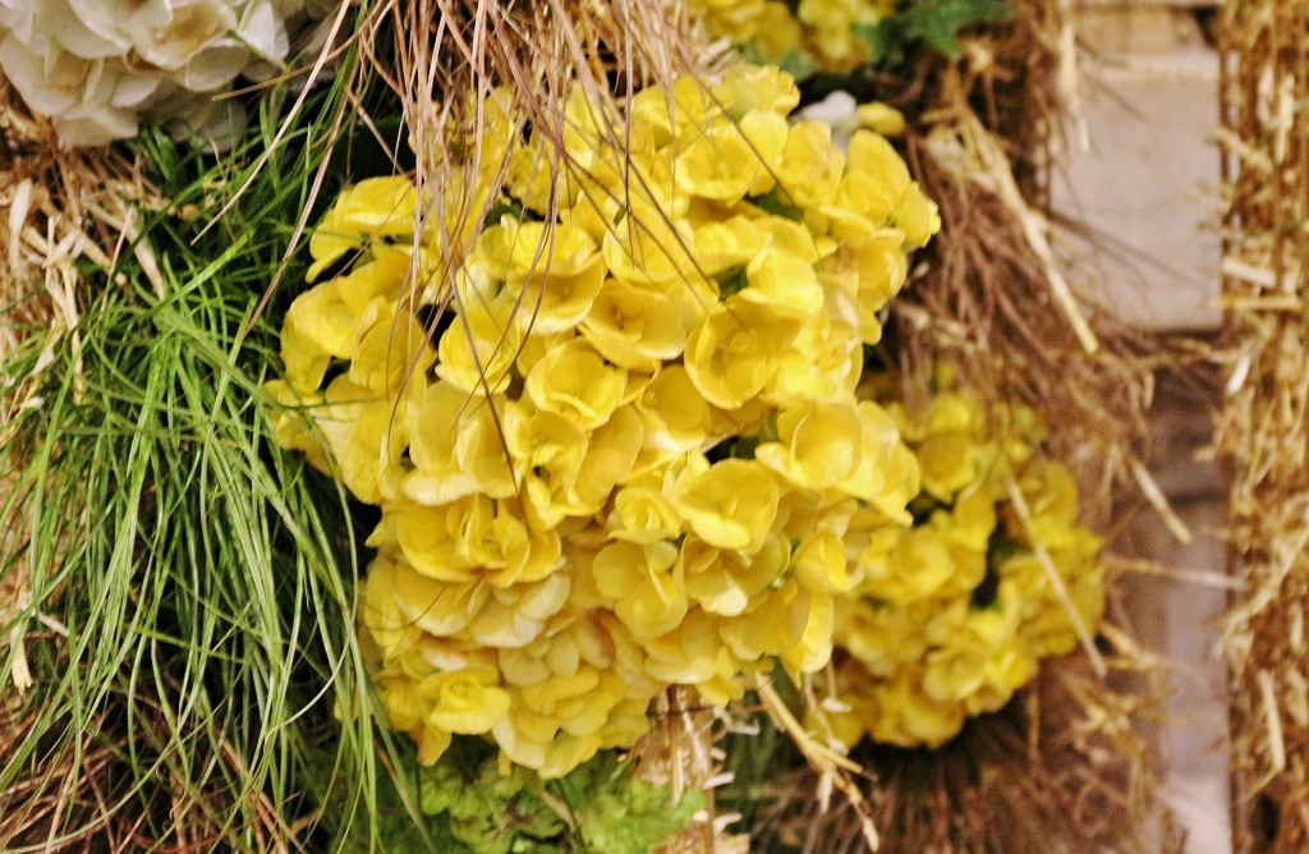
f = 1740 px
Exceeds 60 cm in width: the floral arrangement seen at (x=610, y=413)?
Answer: no
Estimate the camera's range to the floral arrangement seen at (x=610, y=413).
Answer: Maybe 69.6 cm.
